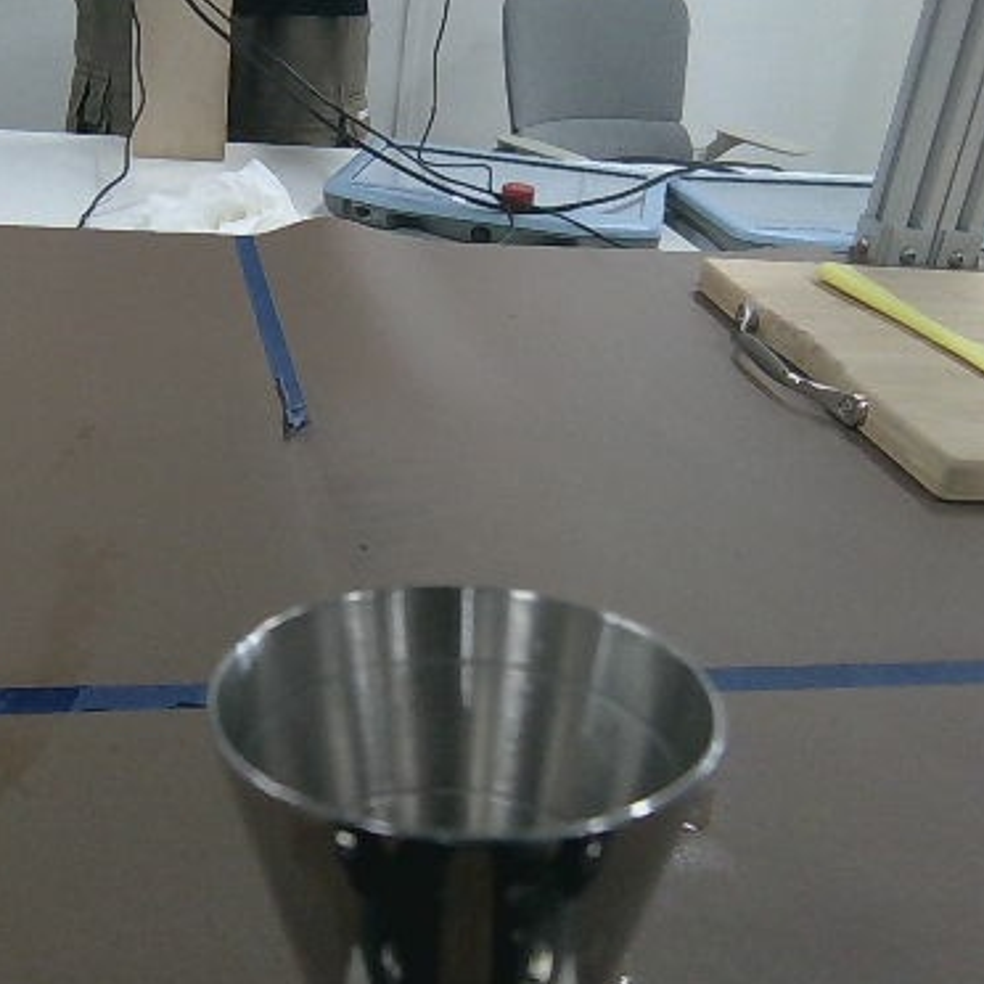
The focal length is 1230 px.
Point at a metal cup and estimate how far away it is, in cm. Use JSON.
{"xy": [469, 765], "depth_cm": 21.0}
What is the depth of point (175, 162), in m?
1.238
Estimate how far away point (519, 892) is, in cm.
15.0
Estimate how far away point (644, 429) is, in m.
0.491
